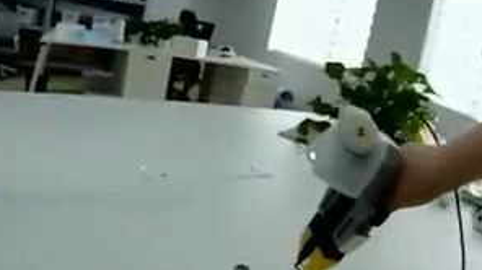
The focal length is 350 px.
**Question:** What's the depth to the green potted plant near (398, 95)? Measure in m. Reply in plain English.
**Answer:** 0.997 meters or so.

